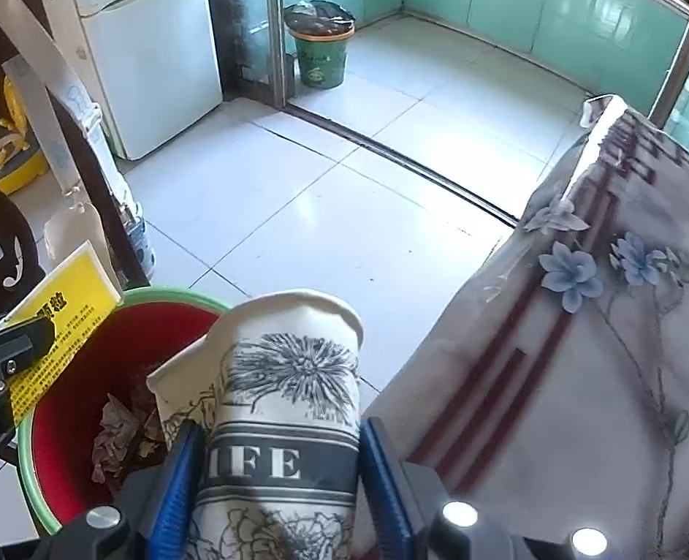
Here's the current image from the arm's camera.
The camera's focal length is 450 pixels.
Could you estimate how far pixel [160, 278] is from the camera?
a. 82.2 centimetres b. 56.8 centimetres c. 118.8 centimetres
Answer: c
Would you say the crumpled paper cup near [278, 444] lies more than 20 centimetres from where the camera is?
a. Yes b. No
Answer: b
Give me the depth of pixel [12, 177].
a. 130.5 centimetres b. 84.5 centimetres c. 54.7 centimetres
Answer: a
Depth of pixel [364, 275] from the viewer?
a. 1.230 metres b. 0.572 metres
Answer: a
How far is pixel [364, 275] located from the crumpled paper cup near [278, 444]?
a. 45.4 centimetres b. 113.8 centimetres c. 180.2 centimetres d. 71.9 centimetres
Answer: b
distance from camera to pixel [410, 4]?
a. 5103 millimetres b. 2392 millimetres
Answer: b
